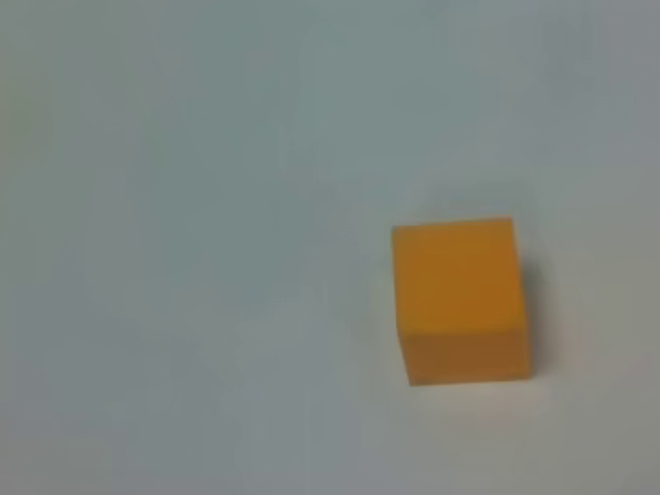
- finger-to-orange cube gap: 24.3 cm
